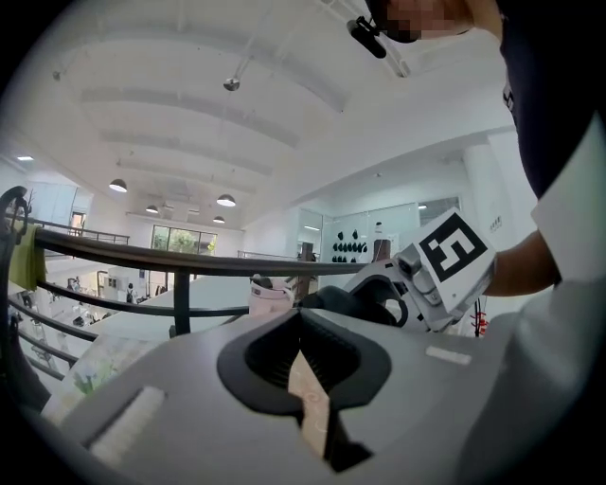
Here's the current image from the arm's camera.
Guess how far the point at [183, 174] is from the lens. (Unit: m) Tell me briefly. Around 4.01 m.
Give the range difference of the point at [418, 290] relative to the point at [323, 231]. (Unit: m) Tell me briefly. Estimated -4.48 m.
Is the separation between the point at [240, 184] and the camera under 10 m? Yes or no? yes
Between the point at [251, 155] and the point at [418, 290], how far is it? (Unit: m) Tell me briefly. Best guess: 4.68 m.
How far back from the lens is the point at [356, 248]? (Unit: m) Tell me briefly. It's roughly 3.94 m from the lens.
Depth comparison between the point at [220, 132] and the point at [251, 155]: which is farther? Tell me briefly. My answer is the point at [251, 155].
